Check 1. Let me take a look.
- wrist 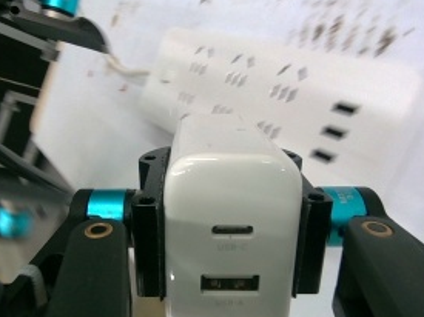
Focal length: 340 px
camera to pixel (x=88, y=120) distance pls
17 in
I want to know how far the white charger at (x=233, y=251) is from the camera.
3 in
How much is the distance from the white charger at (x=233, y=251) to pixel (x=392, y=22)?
8 in
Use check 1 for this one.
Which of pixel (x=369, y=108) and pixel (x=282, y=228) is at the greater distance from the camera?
pixel (x=369, y=108)
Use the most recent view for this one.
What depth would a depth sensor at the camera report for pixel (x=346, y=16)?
9 in
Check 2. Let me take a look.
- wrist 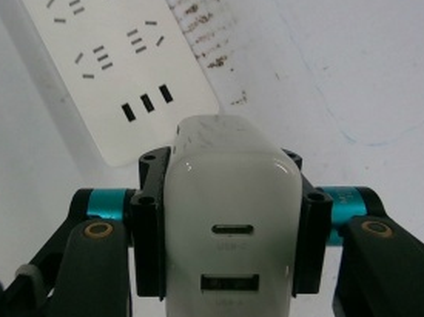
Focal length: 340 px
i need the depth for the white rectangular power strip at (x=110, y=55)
9 in
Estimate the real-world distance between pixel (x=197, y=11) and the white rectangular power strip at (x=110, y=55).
3 in
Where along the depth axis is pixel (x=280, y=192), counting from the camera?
3 in
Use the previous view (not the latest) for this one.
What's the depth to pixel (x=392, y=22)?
8 in
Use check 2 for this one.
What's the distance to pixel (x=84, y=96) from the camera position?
8 in
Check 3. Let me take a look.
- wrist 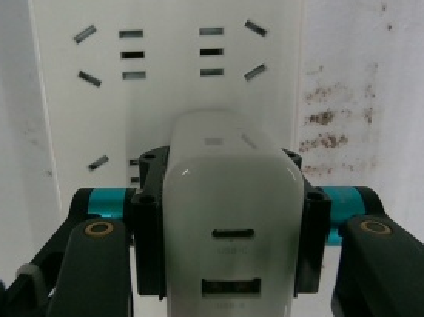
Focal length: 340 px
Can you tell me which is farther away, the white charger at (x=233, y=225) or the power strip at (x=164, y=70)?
the power strip
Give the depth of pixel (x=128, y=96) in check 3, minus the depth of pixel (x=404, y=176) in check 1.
-3 in
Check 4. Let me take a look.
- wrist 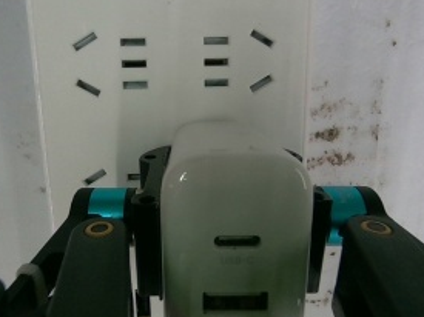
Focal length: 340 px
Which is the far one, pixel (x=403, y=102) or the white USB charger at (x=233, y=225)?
pixel (x=403, y=102)
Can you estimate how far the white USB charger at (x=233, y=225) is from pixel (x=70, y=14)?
3 in
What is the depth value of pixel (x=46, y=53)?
4 in
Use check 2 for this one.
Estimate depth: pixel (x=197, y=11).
10 in
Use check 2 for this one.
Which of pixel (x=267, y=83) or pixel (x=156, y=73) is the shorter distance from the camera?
pixel (x=156, y=73)
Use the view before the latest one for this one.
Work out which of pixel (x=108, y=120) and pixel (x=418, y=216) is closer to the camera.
pixel (x=108, y=120)
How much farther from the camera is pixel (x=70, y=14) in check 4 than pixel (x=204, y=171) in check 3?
1 in
